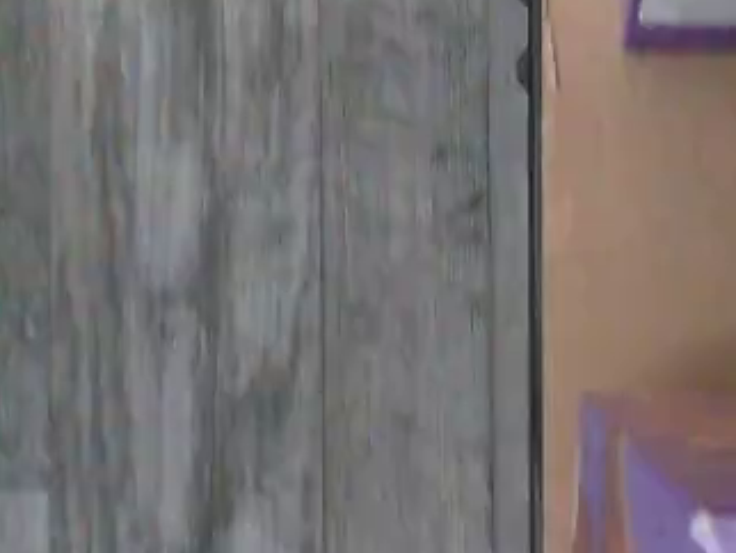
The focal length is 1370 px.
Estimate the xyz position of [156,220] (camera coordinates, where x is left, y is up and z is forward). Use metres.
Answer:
(0.059, 0.015, 0.398)

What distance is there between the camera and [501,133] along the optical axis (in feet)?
1.27

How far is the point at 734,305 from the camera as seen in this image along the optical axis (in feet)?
1.01

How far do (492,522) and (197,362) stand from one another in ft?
0.31

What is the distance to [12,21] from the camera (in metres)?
0.41

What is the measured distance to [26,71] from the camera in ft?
1.33

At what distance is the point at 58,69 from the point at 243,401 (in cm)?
10.6

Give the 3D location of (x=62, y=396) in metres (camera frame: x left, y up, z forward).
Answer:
(0.085, -0.034, 0.397)

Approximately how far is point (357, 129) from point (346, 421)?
0.08 m

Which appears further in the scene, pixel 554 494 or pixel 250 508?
pixel 250 508

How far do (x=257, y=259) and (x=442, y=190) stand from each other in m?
0.06

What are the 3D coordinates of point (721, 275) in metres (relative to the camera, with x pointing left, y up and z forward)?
(-0.080, 0.001, 0.309)

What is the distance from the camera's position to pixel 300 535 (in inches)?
15.17

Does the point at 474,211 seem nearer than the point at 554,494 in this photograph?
No

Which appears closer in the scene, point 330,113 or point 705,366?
point 705,366

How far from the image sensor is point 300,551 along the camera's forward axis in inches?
15.15

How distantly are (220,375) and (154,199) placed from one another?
0.05 meters

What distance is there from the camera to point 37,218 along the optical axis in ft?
1.32

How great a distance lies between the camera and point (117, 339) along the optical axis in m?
0.40

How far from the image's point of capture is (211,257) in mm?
396

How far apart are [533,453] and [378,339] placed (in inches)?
3.10
